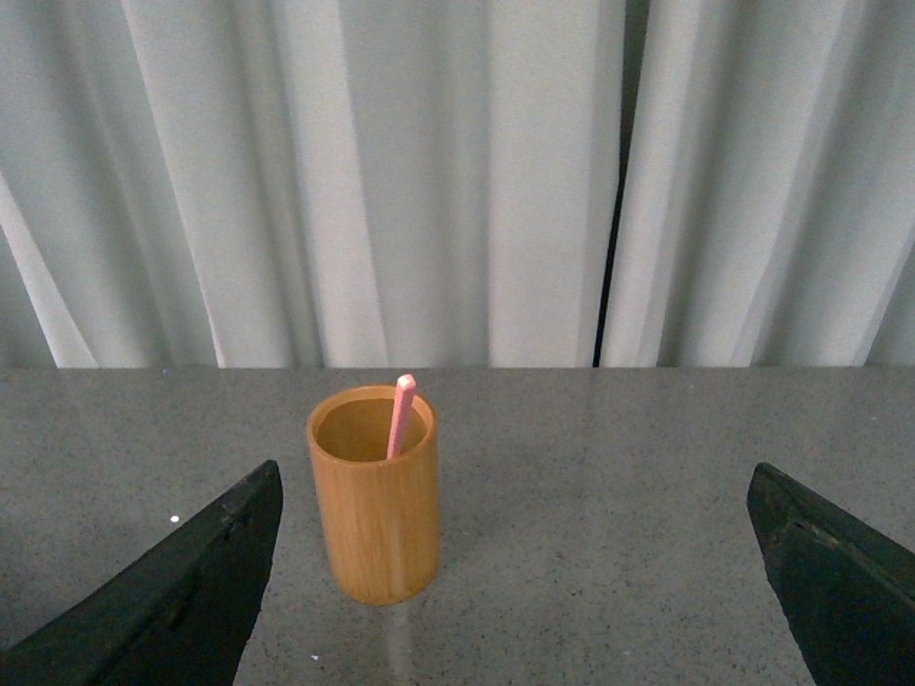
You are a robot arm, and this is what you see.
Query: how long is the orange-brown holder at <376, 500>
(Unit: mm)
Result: It comes to about 151 millimetres.
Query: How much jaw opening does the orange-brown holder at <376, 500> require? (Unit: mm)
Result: Approximately 76 millimetres.
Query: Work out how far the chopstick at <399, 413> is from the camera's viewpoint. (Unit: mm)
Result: The chopstick at <399, 413> sits about 288 millimetres away.
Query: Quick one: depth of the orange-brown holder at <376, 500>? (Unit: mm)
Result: 342 millimetres, roughly.
